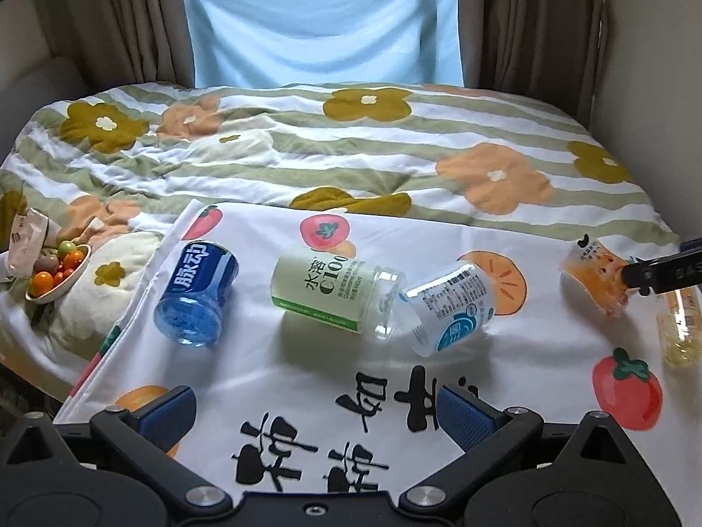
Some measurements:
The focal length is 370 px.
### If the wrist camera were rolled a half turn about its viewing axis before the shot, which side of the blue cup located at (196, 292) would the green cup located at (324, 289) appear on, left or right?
left

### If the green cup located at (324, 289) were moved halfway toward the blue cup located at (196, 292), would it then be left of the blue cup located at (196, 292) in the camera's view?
no

